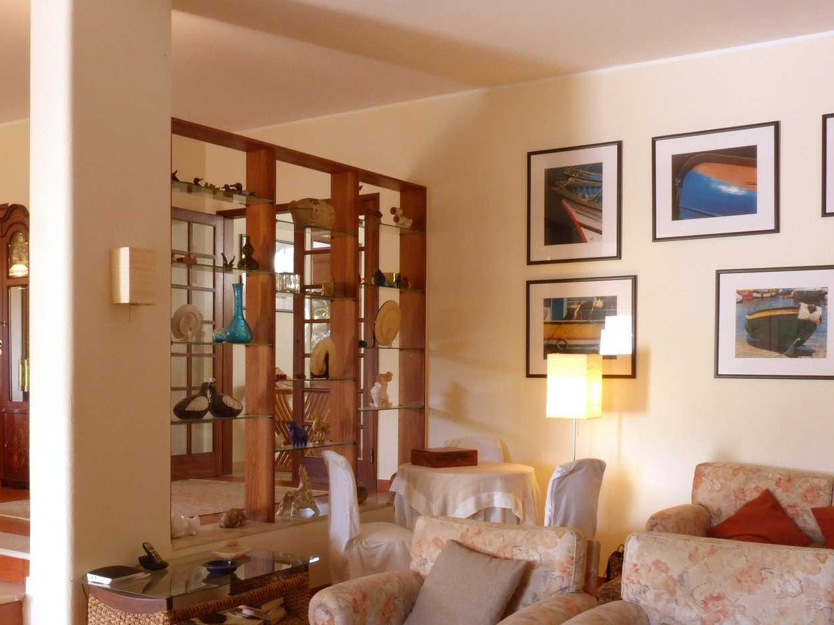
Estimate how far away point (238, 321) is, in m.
5.303
